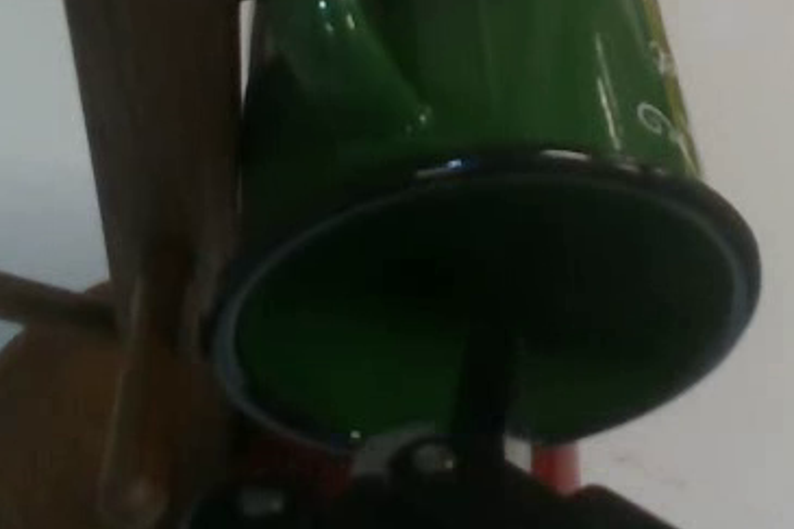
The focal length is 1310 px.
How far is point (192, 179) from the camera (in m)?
0.216
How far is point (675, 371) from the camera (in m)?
0.235
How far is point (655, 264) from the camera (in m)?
0.235
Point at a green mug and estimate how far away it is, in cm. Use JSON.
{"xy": [470, 151], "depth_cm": 18.3}
